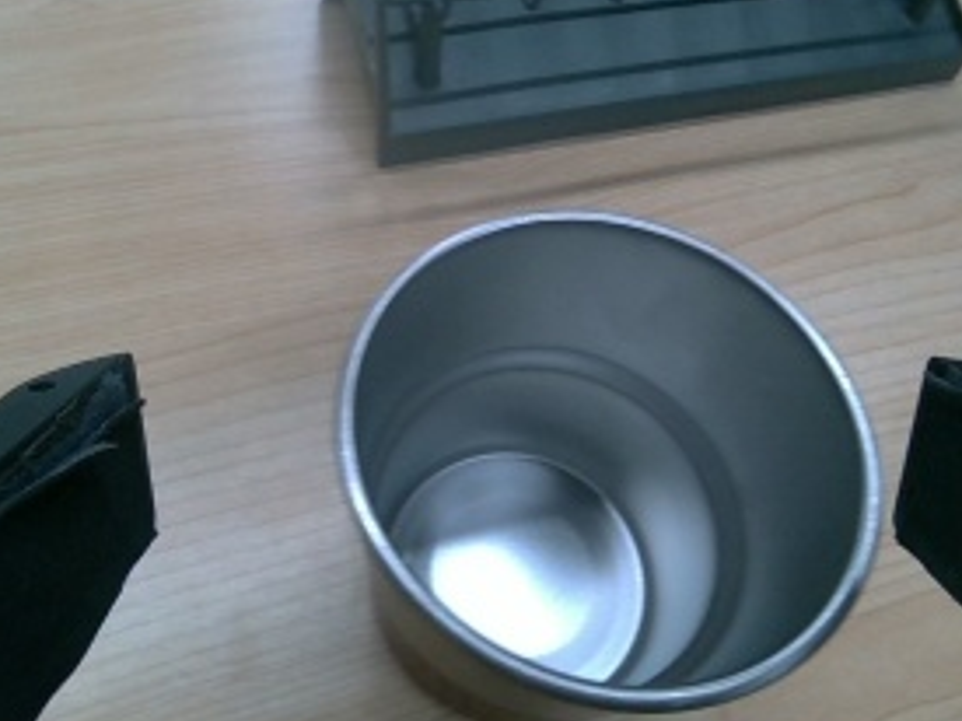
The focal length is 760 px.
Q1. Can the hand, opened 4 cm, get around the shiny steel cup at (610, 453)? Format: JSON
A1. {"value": false}

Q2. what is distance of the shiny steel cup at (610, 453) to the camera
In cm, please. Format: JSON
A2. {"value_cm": 17.5}

